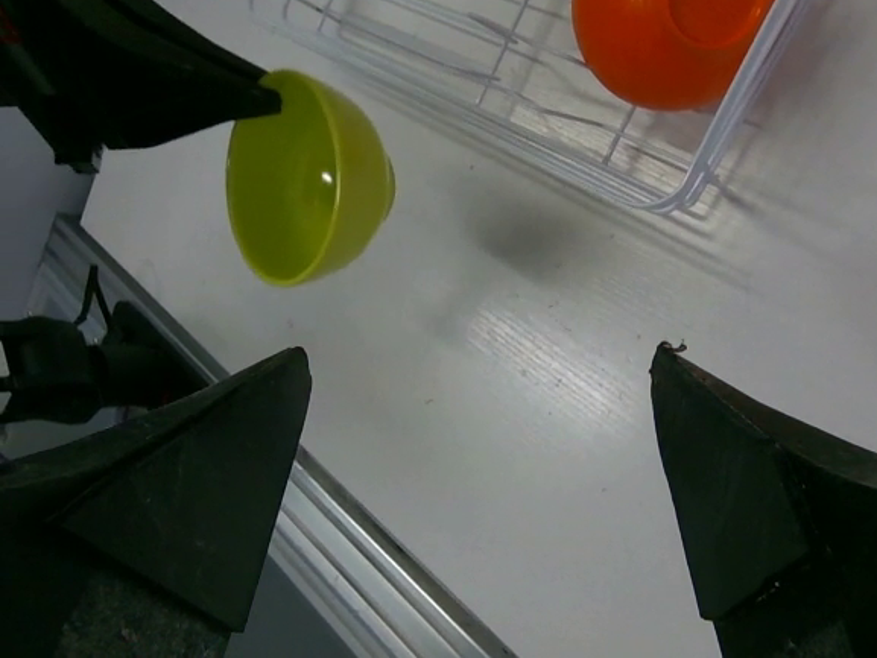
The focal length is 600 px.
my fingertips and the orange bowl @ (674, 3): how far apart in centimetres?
20.7 cm.
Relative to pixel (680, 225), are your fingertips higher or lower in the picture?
Lower.
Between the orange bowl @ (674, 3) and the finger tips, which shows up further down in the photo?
The finger tips.
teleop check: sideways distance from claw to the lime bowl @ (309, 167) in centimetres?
Left by 10.9 cm.
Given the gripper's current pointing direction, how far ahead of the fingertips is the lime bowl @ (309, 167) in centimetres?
20.1 cm.
